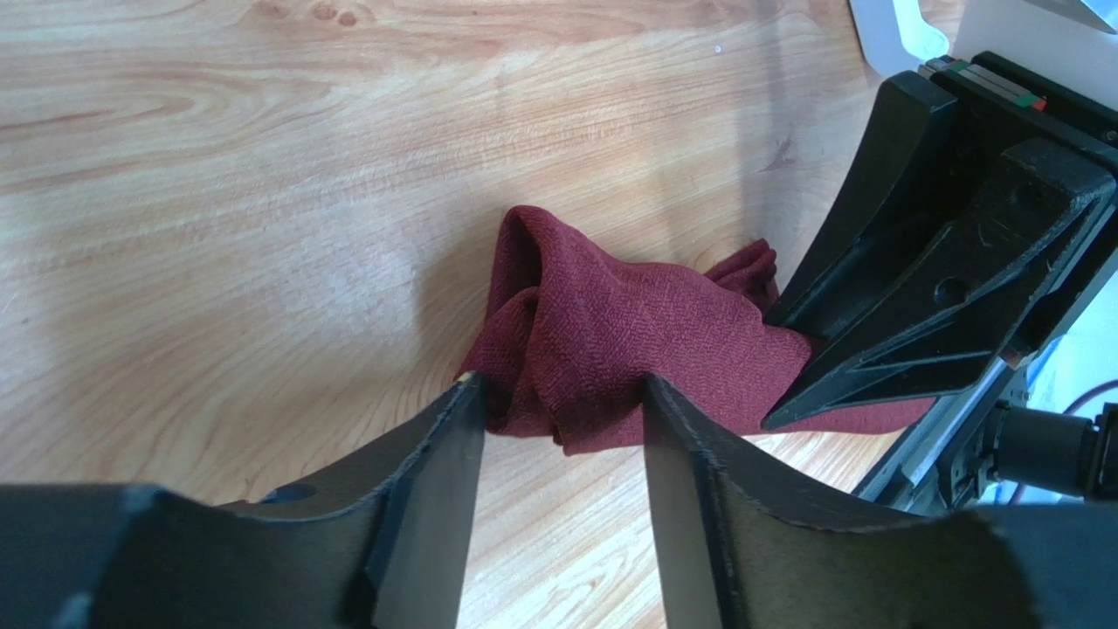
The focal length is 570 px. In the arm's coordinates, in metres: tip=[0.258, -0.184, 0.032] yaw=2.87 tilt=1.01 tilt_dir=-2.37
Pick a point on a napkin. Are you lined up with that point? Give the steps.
Napkin: pixel (617, 328)
Going straight down, the gripper lands at: (564, 392)
Offset right in the image ≈ 0.011 m
Offset up in the image ≈ 0.017 m
Image right, in the arm's axes = (cos(yaw), sin(yaw)) = (cos(2.87), sin(2.87)) = (-0.963, 0.268)
Image up, in the arm's axes = (-sin(yaw), cos(yaw)) = (-0.268, -0.963)
Move = offset right × image right + offset up × image up = 0.011 × (-0.963, 0.268) + 0.017 × (-0.268, -0.963) = (-0.015, -0.013) m
Goal = tip + move = (0.258, -0.184) + (-0.015, -0.013) = (0.243, -0.197) m
Length of the move = √((-0.015)² + (-0.013)²) = 0.01985 m
Lined up (within 0.02 m)? 0.01985 < 0.02, so yes
